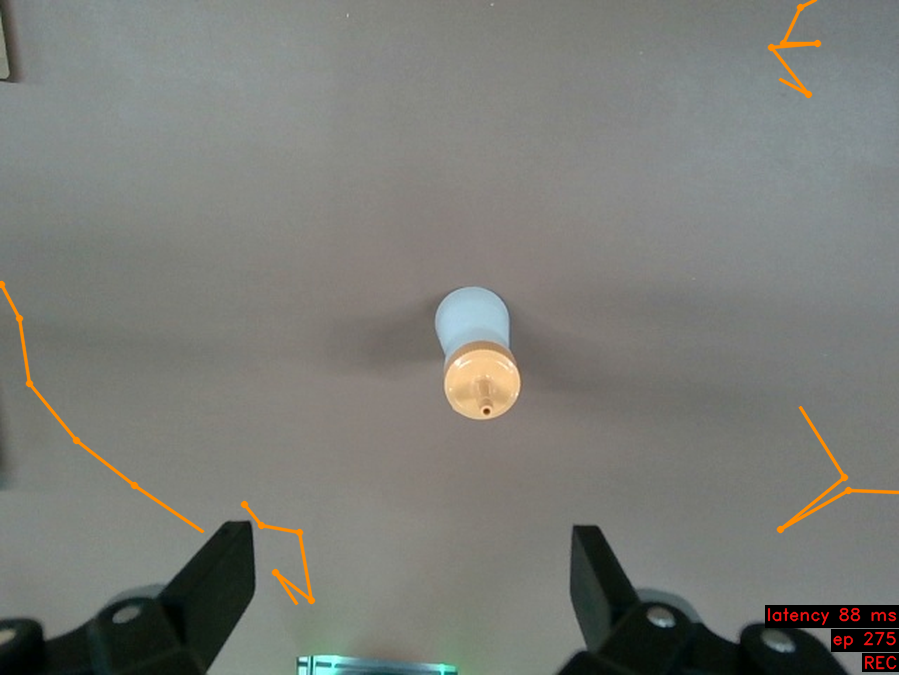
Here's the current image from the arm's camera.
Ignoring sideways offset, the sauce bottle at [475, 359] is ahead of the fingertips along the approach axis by 21 cm.
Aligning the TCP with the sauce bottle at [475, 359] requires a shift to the right.
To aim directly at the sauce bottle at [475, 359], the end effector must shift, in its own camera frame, up.
